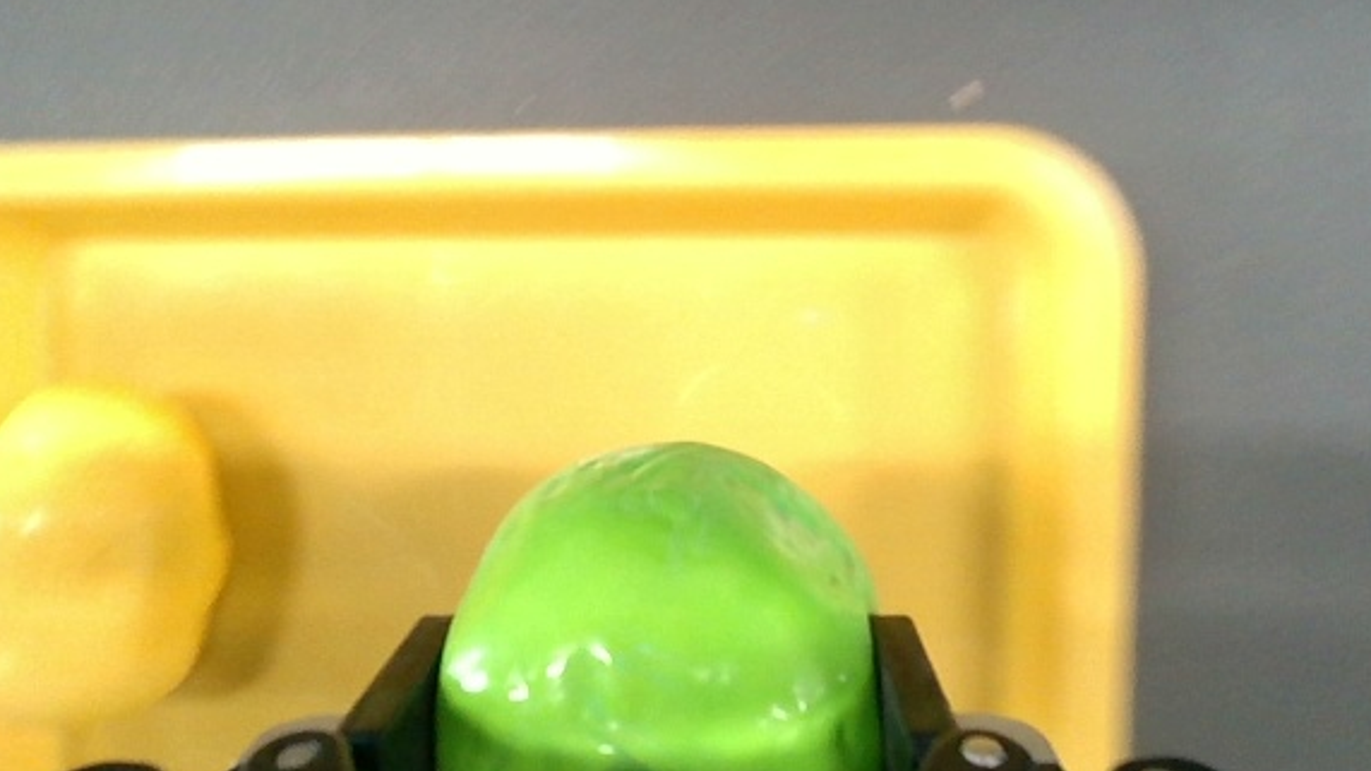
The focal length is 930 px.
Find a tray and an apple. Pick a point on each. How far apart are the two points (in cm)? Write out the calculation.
Tray: at (654, 301), depth: about 25.6 cm
Apple: at (659, 685), depth: about 12.1 cm
Gap in the image plane: about 5.6 cm
Depth gap = 25.6 - 12.1 = 13.5 cm
Total distance = sqrt(gap in the image plane^2 + depth gap^2) = sqrt(5.6^2 + 13.5^2) = 14.6 cm
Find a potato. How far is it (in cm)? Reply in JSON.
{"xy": [78, 541], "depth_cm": 22.7}
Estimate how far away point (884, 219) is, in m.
0.244
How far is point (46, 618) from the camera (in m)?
0.222
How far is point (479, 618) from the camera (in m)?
0.133
